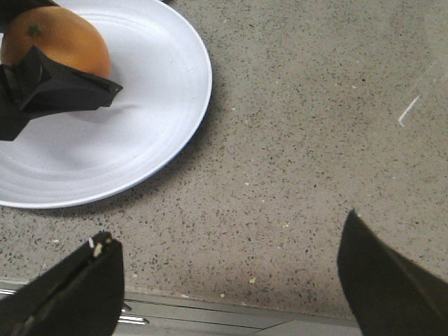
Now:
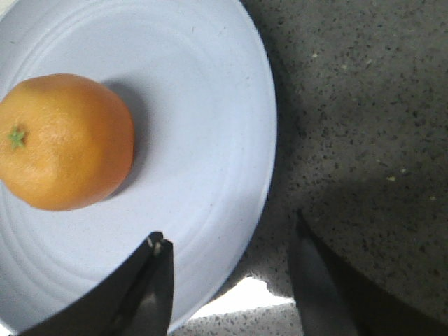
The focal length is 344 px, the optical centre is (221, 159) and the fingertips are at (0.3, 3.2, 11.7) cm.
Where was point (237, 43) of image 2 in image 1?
[196, 78]
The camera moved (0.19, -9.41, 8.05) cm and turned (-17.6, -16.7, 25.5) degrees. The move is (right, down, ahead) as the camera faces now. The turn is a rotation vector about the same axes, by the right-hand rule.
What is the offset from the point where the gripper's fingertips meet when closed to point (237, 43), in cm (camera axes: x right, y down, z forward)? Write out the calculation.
Same point in image 1: (196, 78)
Lens distortion: small
Corrected for the turn = (196, 78) rotated by (17.6, 16.7, -25.5) degrees = (235, -46)
Shift in y = -46 - 43 = -89 px
Pixels from centre = -46 - 159 = -205 px
Depth = (focal length * move down - pixels from centre * move ahead) / shift = (344 * (-9.41) - (-205) * 8.05) / (-89) = (-3237.04 - (-1650.25)) / (-89) = -1586.79 / (-89) = 17.8 cm
Right of the camera = (x - centre x) * depth / focal length = (237 - 221) * 17.8 / 344 = 0.8 cm
Down from the camera = (y - centre y) * depth / focal length = (43 - 159) * 17.8 / 344 = -6.0 cm
Offset = (right, down, depth) - fingertips = (0.8, -6.0, 17.8) - (0.3, 3.2, 11.7) = (0.5, -9.2, 6.1) cm
Between the fingers? no
